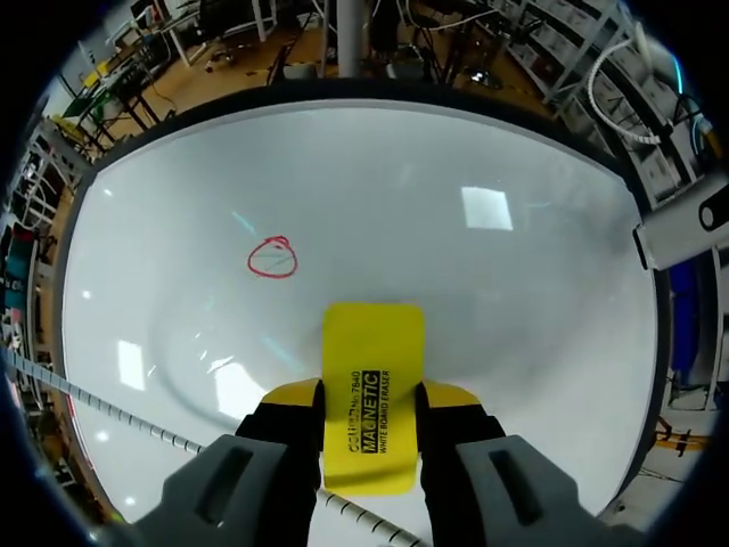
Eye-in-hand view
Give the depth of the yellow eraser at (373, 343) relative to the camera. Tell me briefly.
Roughly 4.0 in from the viewpoint.
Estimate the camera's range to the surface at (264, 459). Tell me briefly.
About 1.8 in.
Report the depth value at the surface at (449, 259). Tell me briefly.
I'd say 5.8 in.
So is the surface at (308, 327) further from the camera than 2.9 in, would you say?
Yes.
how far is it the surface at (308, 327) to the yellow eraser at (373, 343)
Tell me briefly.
About 2.0 in apart.
